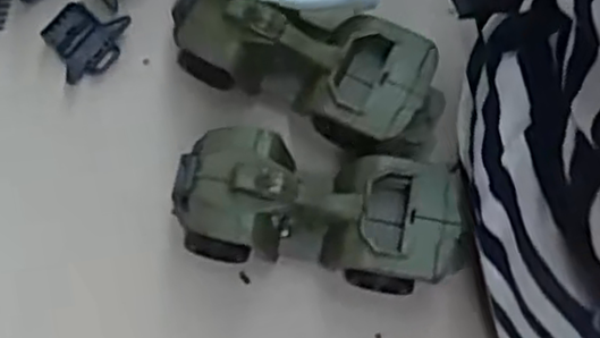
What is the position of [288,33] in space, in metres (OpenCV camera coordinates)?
(-0.008, -0.091, 0.549)

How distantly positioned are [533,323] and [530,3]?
17.9 cm

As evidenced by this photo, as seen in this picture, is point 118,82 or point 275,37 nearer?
point 275,37

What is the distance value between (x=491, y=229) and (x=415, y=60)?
14.5cm

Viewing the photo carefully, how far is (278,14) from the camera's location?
1.784 feet

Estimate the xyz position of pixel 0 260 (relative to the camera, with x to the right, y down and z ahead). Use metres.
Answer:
(-0.224, 0.068, 0.586)

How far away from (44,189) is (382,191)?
0.245m

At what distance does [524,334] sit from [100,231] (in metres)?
0.306

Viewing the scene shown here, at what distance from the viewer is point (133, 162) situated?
23.11 inches

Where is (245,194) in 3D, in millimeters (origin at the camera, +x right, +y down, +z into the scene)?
(-35, 16, 511)

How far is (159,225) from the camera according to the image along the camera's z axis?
0.596 m

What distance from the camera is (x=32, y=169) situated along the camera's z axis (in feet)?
1.899

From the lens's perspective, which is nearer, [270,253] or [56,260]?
[270,253]

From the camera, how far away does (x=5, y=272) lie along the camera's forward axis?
1.930 ft

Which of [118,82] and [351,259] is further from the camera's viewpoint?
[118,82]

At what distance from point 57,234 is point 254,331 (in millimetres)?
167

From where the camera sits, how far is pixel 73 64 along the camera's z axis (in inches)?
23.67

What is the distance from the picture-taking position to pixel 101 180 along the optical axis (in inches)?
23.05

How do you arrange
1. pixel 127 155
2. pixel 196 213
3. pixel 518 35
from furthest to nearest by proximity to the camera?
pixel 127 155
pixel 196 213
pixel 518 35

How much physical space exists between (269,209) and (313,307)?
0.290 feet

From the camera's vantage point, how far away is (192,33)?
0.560 m

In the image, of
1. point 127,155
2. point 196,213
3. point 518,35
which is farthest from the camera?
point 127,155

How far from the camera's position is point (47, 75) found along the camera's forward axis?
59.7cm
